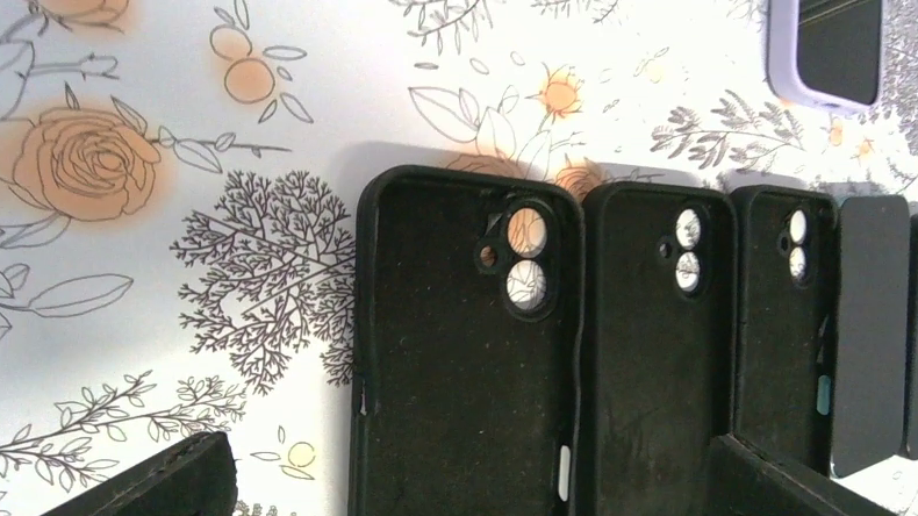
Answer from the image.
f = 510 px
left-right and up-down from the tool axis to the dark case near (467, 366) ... left by 1 millimetre, then down by 21 millimetres
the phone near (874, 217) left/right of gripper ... right
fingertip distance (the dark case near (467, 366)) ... 64 millimetres
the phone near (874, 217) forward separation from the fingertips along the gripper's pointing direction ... 178 millimetres
